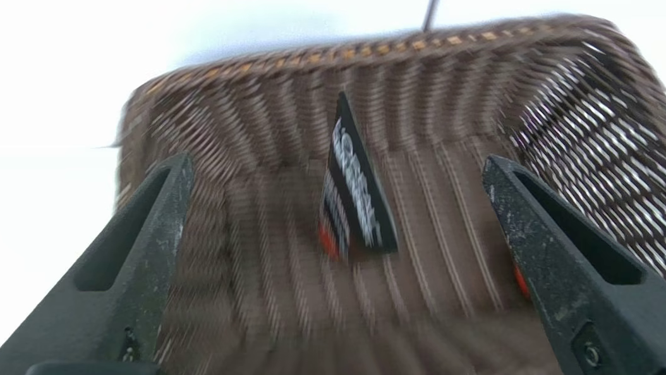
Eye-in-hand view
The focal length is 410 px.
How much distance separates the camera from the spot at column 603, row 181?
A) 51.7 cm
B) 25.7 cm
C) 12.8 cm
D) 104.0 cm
B

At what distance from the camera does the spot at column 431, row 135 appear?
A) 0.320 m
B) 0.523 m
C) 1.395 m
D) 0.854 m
A

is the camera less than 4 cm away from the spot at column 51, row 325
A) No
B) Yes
A

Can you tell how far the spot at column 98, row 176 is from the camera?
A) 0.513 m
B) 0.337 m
B

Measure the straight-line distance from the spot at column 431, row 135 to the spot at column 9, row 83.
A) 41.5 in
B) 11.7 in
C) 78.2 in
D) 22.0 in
B

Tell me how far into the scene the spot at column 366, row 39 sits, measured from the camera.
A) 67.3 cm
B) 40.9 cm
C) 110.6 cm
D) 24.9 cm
D

